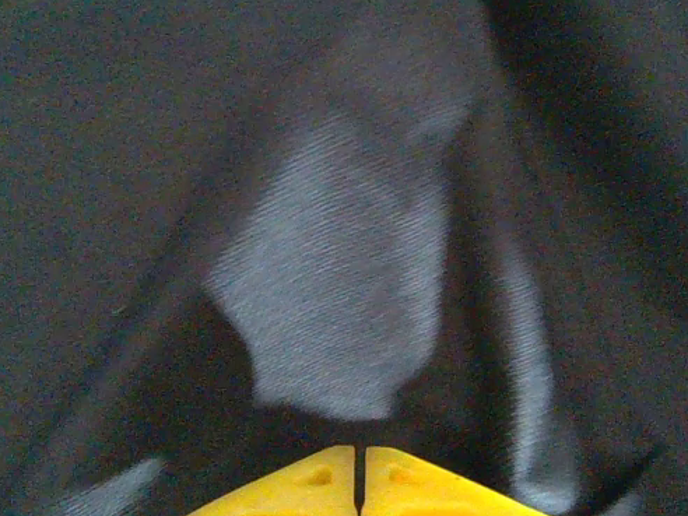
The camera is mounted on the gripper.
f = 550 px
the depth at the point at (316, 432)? 10.6 cm
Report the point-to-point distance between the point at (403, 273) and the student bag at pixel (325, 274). 1.5 cm
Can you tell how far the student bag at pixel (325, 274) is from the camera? 10.5 cm
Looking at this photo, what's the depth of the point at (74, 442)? 9.5 cm
